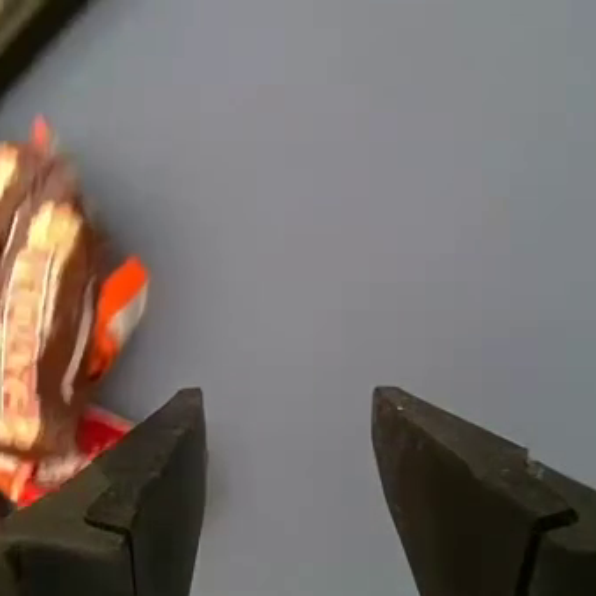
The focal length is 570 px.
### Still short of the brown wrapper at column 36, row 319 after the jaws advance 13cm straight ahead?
No.

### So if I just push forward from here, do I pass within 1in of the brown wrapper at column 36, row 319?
No.

